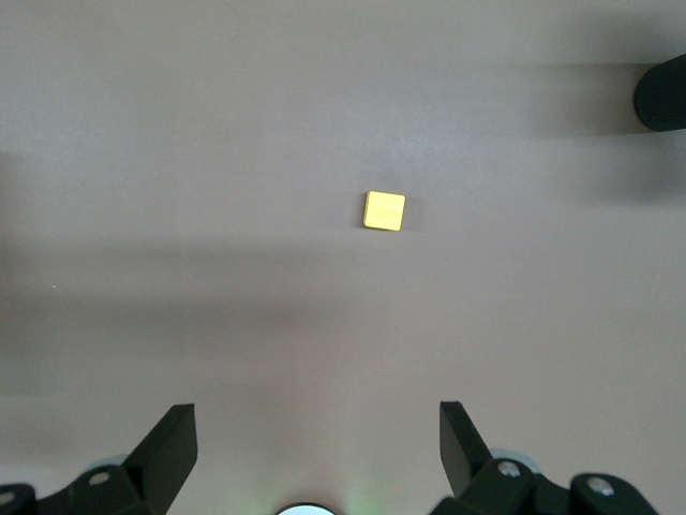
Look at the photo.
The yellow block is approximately 0.051m in width.
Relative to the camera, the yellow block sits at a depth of 0.583m.
